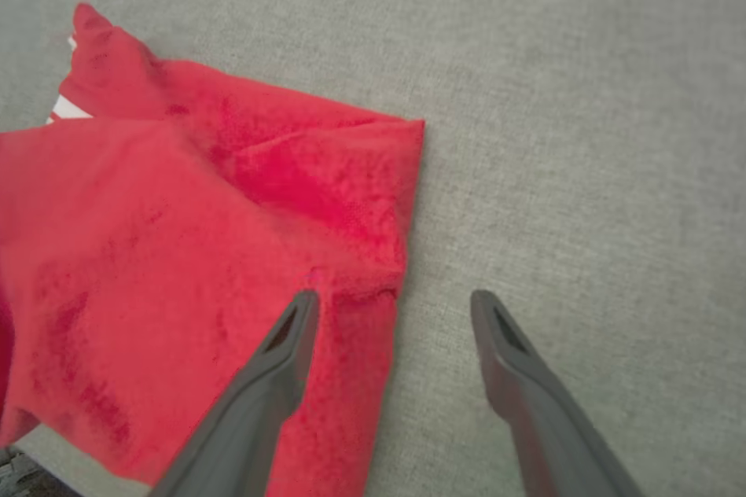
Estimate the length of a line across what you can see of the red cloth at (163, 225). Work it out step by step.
True size ≈ 17.6 cm
Edges: (104, 464), (203, 66)
Size in the image = √((203 − 104)² + (464 − 66)²) = 410 px
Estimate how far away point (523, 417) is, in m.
0.07
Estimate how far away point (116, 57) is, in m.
0.18
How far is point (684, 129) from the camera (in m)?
0.15
